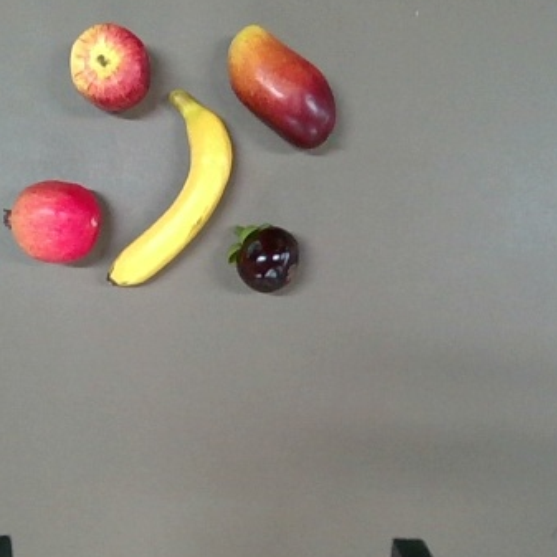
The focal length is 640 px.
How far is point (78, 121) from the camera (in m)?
0.617
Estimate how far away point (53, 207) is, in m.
0.562
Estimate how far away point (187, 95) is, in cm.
60.2
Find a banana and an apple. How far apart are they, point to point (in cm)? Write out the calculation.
Banana: pixel (179, 223), depth: about 58.8 cm
Apple: pixel (109, 57), depth: about 54.9 cm
Difference in the image plane: about 14.9 cm
Depth difference = 58.8 - 54.9 = 3.9 cm
Distance = sqrt(difference in the image plane^2 + depth difference^2) = sqrt(14.9^2 + 3.9^2) = 15.4 cm
